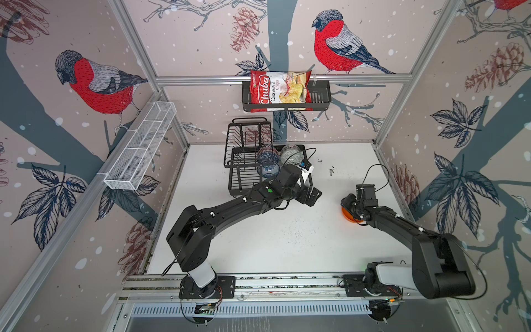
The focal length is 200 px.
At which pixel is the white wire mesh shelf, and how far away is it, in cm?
(130, 166), 73.0 cm
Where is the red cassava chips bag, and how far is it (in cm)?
(267, 87), 90.5 cm
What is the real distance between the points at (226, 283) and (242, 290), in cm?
6.5
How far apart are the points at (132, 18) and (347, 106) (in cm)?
105.9
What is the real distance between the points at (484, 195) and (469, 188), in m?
0.050
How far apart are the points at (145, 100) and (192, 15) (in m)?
0.423
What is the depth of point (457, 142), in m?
0.731
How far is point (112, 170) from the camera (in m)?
0.668
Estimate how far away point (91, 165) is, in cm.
66.1
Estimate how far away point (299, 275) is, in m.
0.777
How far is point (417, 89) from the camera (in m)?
0.977
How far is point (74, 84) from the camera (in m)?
0.594
